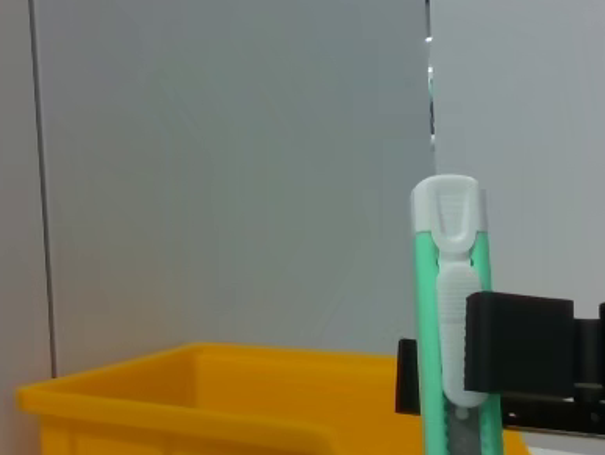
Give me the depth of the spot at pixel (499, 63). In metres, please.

0.761m.

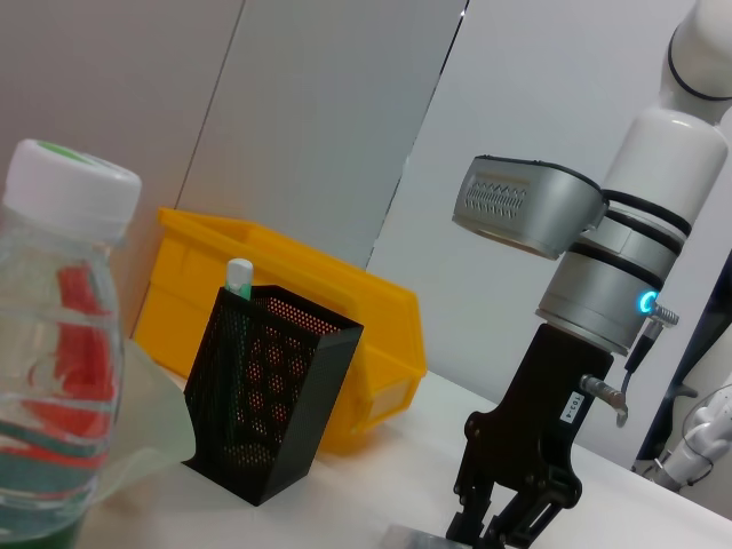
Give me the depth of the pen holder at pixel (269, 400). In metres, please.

0.400m.

